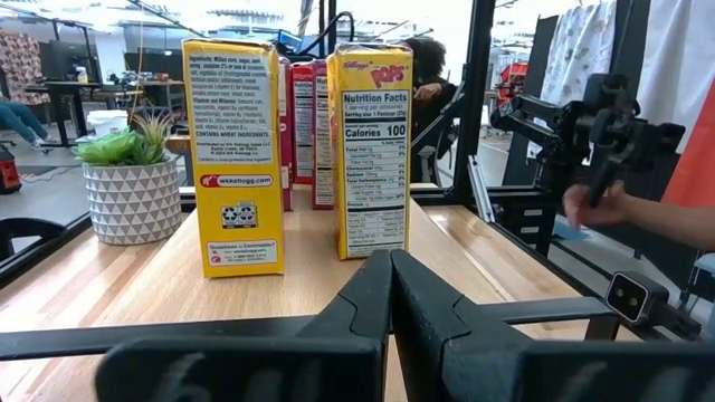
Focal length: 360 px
Which is closer to the camera if you compare the red box at (302, 68) and the yellow box at (229, 66)? Tell me briefly. Going with the yellow box.
Measure the width of the yellow box at (229, 66) from the image. (Unit: millimeters) Answer in a sentence. It's about 41 millimetres across.
What's the end-to-end length of the yellow box at (229, 66) (millimeters)? Tell me briefly. Best guess, 122 millimetres.
The yellow box at (229, 66) from the red box at (302, 68), distance (millimeters)? Tell me briefly. 206 millimetres or so.
